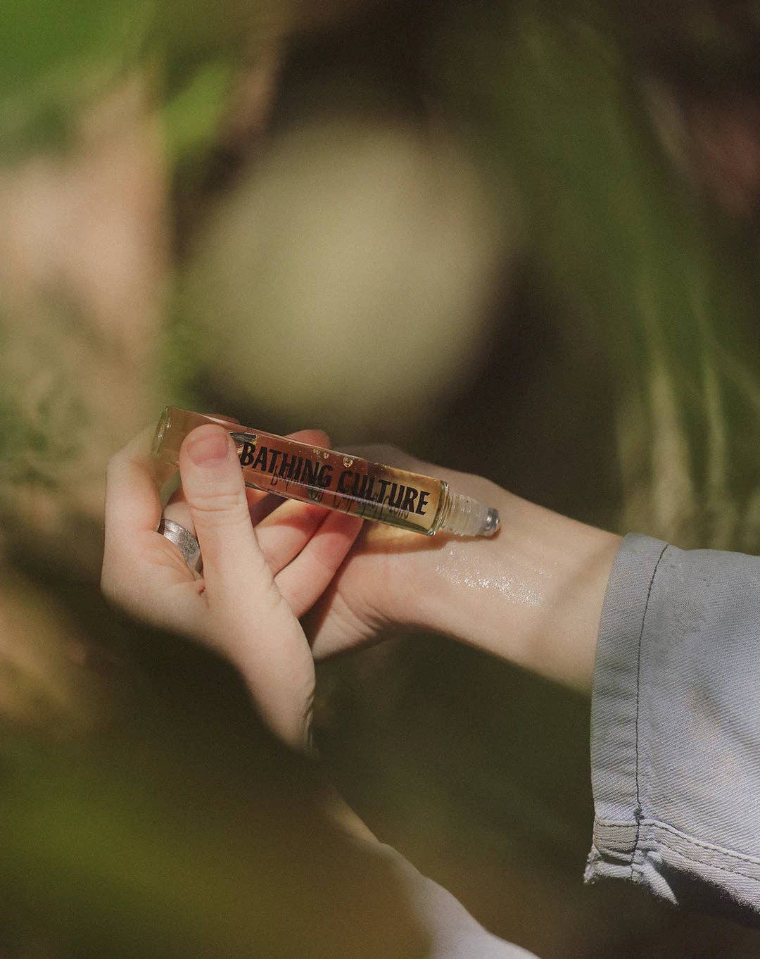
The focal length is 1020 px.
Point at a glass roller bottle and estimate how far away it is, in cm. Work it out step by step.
Position in the image: (336, 479)
Edges: (158, 427), (497, 527)
Span in pixels = √((497 - 158)² + (527 - 427)²) = 353 px
Physical span ≈ 8.3 cm
Depth = focal length × physical span / span in pixels = 1020 × 8.3 / 353 = 24.0 cm
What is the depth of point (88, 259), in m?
0.228
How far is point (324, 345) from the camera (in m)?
0.250
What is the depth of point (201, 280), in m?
0.238
